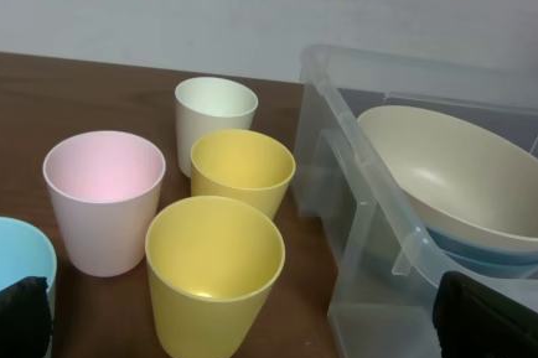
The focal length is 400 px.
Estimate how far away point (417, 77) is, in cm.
38.4
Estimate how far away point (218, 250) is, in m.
0.262
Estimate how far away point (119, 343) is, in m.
0.247
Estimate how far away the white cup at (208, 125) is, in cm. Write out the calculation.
Real span ~ 6.6 cm
Opposite edges: (176, 127), (249, 124)
Span in the image = sqrt((249 - 176)**2 + (127 - 124)**2) = 73 px
Distance = focal length * real span / span in the image = 400 * 6.6 / 73 = 36.2 cm
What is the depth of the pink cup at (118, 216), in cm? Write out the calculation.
Real span ~ 9.8 cm
Opposite edges: (94, 131), (132, 266)
Span in the image = sqrt((132 - 94)**2 + (266 - 131)**2) = 140 px
Distance = focal length * real span / span in the image = 400 * 9.8 / 140 = 28.0 cm
